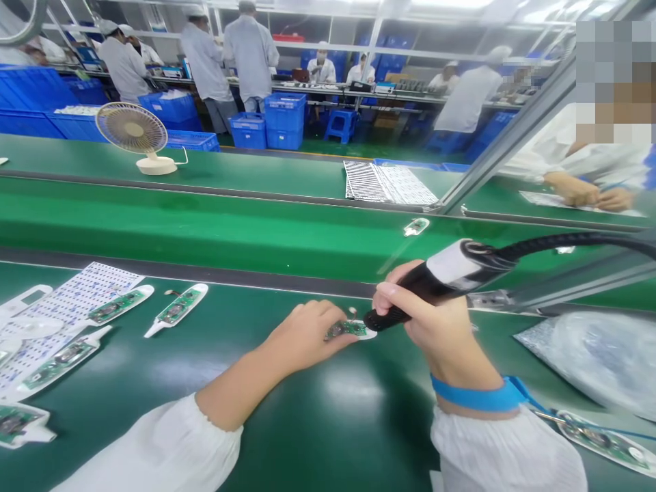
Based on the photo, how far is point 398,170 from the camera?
0.851 m

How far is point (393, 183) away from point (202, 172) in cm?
68.8

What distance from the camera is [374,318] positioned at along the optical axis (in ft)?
0.868

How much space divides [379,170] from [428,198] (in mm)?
250

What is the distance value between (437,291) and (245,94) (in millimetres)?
3819

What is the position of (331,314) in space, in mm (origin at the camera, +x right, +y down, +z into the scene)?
(3, 129, 303)

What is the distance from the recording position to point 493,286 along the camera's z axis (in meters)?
0.407

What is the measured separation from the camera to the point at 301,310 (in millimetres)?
316

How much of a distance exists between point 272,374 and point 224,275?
0.226m

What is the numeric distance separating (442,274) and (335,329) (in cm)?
22.6

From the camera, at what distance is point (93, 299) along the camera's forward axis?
312 millimetres

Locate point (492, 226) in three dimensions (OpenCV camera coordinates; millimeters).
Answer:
(906, -148, 1293)

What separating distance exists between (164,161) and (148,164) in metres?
0.048

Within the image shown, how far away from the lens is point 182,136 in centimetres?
186.7

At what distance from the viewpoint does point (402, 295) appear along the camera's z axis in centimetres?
19.5

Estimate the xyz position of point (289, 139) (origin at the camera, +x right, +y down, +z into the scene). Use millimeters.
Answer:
(-517, -1832, 2676)

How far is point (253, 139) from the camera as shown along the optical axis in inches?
100.01

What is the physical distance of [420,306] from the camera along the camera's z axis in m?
0.192
